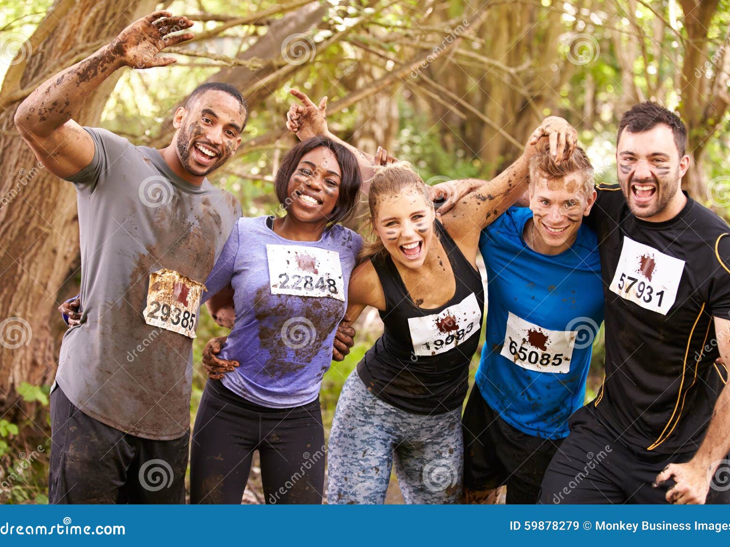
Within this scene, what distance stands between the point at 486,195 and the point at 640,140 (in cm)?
71

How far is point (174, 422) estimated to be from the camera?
9.84 feet

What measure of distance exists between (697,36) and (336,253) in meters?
4.18

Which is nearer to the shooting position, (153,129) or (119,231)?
(119,231)

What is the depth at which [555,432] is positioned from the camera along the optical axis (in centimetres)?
347

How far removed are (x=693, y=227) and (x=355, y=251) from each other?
1447mm

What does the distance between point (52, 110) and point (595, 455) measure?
99.9 inches

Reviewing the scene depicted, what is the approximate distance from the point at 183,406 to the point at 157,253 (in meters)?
0.65

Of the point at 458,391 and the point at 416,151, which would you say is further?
the point at 416,151

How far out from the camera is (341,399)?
356 cm

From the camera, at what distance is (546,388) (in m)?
3.40

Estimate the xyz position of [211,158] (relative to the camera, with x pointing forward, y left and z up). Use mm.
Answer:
(3010, 624, 470)

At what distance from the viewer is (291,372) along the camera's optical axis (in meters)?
3.17

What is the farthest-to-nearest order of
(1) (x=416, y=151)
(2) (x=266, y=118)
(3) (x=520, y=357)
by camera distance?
(1) (x=416, y=151)
(2) (x=266, y=118)
(3) (x=520, y=357)

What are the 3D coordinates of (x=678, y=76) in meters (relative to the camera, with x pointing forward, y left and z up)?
(6.81, -2.90, 1.82)

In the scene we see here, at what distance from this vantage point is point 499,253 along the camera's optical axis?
3.45m

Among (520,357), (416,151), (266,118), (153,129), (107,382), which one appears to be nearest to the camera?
(107,382)

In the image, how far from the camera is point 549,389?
340cm

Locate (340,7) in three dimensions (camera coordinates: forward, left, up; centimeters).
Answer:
(480, 16, 173)

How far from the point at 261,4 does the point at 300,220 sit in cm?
438

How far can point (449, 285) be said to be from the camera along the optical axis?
10.9 feet

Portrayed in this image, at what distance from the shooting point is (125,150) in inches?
113

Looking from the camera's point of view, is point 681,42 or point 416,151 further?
point 416,151
